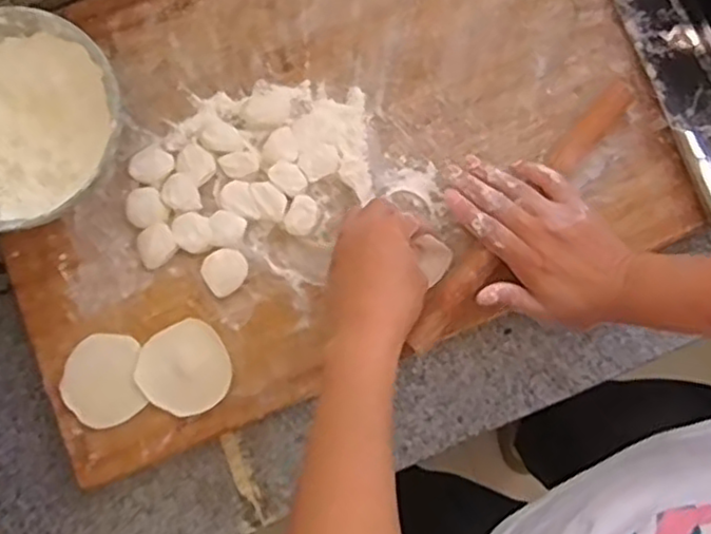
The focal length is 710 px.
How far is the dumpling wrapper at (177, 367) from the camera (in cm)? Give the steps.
Edge pixels: (142, 394), (226, 347)
True size ≈ 7.8 cm
Size in pixels = √((226 − 142)² + (394 − 347)²) = 96 px
Depth = focal length × true size ÷ size in pixels = 710 × 7.8 ÷ 96 = 57.7 cm
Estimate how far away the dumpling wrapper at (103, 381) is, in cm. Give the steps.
Edge pixels: (102, 333), (102, 429)
True size ≈ 7.8 cm
Size in pixels = 429 − 333 = 96 px
Depth = focal length × true size ÷ size in pixels = 710 × 7.8 ÷ 96 = 57.7 cm
